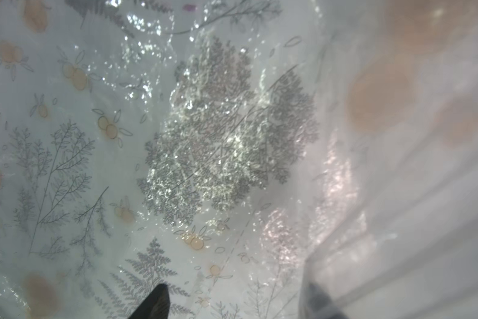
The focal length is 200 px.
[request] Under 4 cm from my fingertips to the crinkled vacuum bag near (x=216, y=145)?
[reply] no
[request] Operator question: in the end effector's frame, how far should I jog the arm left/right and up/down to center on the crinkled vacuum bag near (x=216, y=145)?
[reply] left: 1.0 cm and up: 4.7 cm
